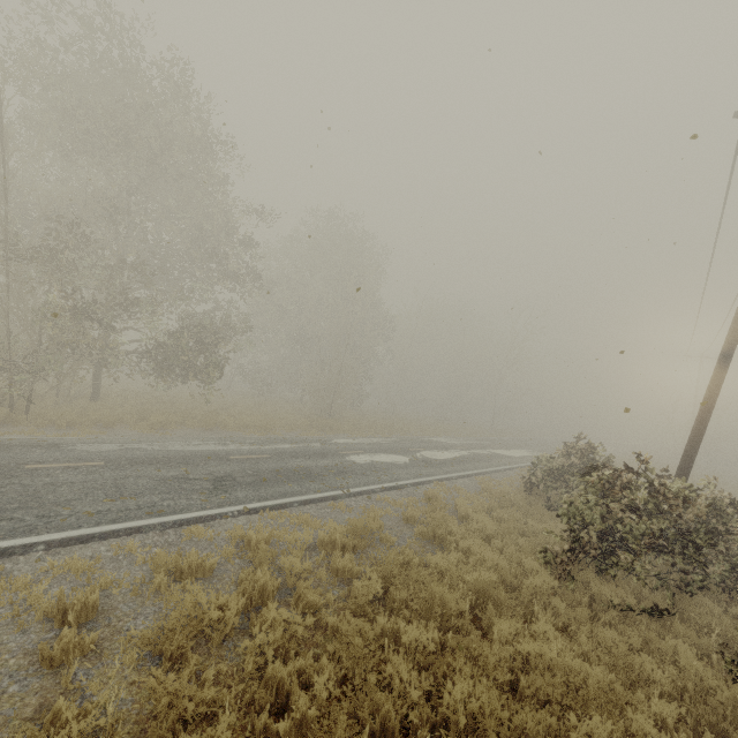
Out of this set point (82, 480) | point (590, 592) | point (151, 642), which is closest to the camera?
point (151, 642)

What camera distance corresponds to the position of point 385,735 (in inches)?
153

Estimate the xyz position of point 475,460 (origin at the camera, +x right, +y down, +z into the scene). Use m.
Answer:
(5.75, 4.94, 19.88)

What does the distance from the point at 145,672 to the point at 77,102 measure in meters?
18.6

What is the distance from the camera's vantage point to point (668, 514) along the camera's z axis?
781 cm

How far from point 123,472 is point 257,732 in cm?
756

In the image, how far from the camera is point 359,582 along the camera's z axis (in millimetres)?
5930

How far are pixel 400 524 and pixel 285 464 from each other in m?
4.75

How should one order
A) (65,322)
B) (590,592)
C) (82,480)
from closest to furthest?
1. (590,592)
2. (82,480)
3. (65,322)

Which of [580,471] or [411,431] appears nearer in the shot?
[580,471]

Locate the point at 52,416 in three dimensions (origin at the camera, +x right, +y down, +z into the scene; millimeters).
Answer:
(-11835, 1789, 13797)

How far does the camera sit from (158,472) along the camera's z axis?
9609mm

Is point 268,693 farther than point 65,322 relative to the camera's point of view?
No

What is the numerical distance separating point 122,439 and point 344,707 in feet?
38.3

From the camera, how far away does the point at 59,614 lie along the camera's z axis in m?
4.43

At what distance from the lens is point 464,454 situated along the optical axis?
68.6 feet

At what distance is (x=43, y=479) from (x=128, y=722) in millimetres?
6519

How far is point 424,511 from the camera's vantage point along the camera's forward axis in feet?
35.2

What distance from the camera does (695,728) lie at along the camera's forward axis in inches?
181

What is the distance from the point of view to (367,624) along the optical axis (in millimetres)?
4832

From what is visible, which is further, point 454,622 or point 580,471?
point 580,471

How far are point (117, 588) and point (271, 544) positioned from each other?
2669 mm

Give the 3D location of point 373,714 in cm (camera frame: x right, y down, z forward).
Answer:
(4, 374, 400)
